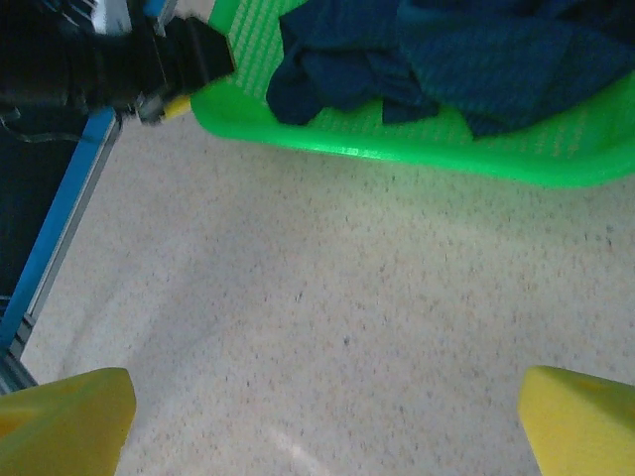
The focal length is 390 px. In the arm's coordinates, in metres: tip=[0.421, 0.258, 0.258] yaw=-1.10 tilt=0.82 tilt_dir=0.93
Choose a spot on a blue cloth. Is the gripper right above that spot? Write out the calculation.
Blue cloth: pixel (512, 63)
Spot straight below the gripper: (459, 355)
Gap right in the image ≈ 0.063 m
Gap up in the image ≈ 0.195 m
Image right, in the arm's axes = (cos(yaw), sin(yaw)) = (cos(-1.10), sin(-1.10)) = (0.454, -0.891)
Image up, in the arm's axes = (-sin(yaw), cos(yaw)) = (0.891, 0.454)
Move = gap right · image right + gap up · image up = 0.063 · (0.454, -0.891) + 0.195 · (0.891, 0.454) = (0.202, 0.032) m
Goal = tip + move = (0.421, 0.258) + (0.202, 0.032) = (0.623, 0.290) m
Length of the move = √(0.202² + 0.032²) = 0.205 m
Lined up (within 0.02 m)? 0.205 ≥ 0.02, so no
